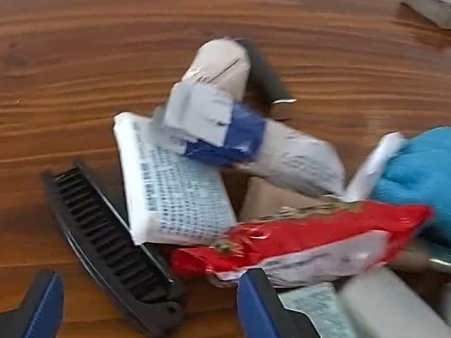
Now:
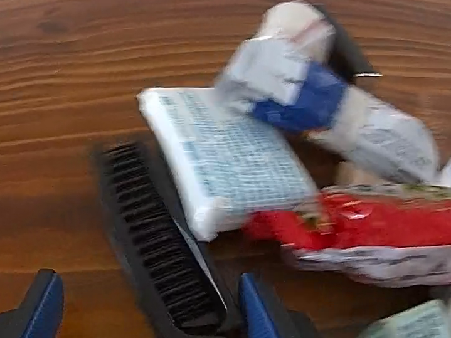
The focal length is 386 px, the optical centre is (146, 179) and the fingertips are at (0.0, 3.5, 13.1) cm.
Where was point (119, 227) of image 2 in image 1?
[75, 232]
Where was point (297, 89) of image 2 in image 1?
[224, 131]
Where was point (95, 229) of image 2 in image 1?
[55, 232]
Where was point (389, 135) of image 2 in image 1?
[303, 160]
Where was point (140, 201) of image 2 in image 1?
[90, 212]
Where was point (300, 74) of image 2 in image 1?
[227, 118]
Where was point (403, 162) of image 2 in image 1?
[316, 179]
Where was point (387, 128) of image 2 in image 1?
[302, 154]
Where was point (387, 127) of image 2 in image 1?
[302, 154]
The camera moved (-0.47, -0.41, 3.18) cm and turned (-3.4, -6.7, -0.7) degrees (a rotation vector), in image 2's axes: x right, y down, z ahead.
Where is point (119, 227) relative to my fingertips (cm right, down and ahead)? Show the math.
Match in image 1: (75, 232)
Lens distortion: too large to triangulate
Depth by eye ≈ 13.4 cm
Right of the camera = (x − centre x) × depth ÷ focal length = (119 − 146) × 13.4 ÷ 386 = -0.9 cm
Down from the camera = (y − centre y) × depth ÷ focal length = (227 − 179) × 13.4 ÷ 386 = 1.7 cm
Offset = (right, down, depth) − fingertips = (-0.9, 1.7, 13.4) − (0.0, 3.5, 13.1) = (-0.9, -1.8, 0.3) cm
If I closed now, would that point be between the fingertips? maybe
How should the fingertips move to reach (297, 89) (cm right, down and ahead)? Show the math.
Match in image 1: (224, 131)
Lens distortion: too large to triangulate
Depth by eye ≈ 14.8 cm
Right of the camera ≈ 6.2 cm
Down from the camera ≈ -3.7 cm
Offset = (right, down, depth) − fingertips = (6.2, -3.7, 14.8) − (0.0, 3.5, 13.1) = (6.2, -7.2, 1.7) cm
If I closed now, would that point be between the fingertips? no
